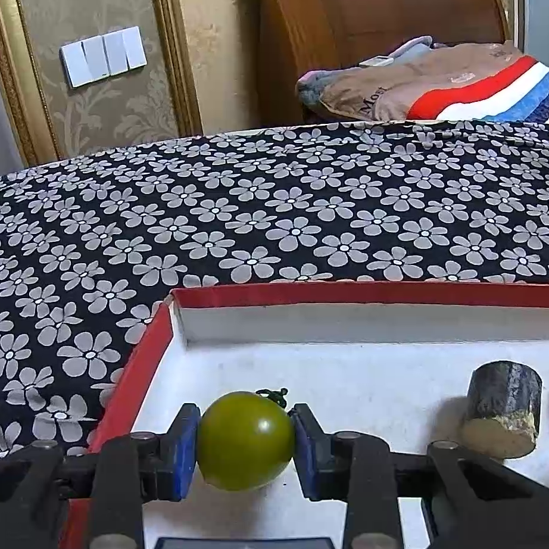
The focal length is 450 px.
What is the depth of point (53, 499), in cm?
8.2
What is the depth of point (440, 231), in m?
0.30
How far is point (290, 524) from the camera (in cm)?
15.8
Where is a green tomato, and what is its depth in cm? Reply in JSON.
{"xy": [243, 436], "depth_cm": 13.1}
